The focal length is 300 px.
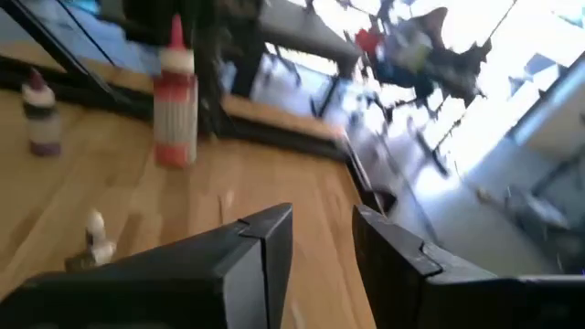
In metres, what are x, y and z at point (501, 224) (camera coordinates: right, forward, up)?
(1.687, 2.435, -0.500)

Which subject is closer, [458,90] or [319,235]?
[319,235]

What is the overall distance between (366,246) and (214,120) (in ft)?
1.779

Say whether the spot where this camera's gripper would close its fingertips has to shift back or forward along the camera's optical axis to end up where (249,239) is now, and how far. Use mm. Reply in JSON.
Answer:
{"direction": "back", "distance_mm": 39}

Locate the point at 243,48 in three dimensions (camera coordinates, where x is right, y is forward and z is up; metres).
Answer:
(-0.155, 0.839, 0.328)

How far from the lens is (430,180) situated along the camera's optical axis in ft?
8.459

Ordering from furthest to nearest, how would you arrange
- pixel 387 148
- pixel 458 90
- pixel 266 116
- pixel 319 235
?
1. pixel 387 148
2. pixel 458 90
3. pixel 266 116
4. pixel 319 235

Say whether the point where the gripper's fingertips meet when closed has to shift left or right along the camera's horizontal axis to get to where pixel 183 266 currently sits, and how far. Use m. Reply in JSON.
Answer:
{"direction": "left", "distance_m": 0.031}

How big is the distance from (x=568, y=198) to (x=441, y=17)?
2.307 m

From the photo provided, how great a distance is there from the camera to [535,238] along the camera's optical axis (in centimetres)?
245.2

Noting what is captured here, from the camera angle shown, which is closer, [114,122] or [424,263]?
[424,263]

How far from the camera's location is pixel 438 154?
9.955 feet

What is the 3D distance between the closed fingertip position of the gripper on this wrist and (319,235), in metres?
0.393

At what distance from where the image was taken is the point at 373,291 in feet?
0.276

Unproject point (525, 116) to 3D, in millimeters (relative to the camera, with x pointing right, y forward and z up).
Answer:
(2975, 3841, 625)

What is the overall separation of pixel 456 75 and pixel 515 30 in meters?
1.740

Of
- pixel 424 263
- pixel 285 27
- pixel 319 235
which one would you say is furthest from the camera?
pixel 285 27

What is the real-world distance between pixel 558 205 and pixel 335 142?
3.318m

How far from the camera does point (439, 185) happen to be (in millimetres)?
2580

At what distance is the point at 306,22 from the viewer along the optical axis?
1.030 metres

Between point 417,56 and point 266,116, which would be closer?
point 266,116

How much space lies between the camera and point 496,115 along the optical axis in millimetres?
3866

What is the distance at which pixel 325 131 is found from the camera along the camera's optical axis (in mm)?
744

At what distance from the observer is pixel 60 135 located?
41.9 centimetres

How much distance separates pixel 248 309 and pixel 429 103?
149.09 inches

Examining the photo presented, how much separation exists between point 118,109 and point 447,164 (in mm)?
3038

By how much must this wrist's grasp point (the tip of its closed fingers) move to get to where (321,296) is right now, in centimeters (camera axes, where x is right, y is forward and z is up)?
(2.1, 29.2, -16.2)
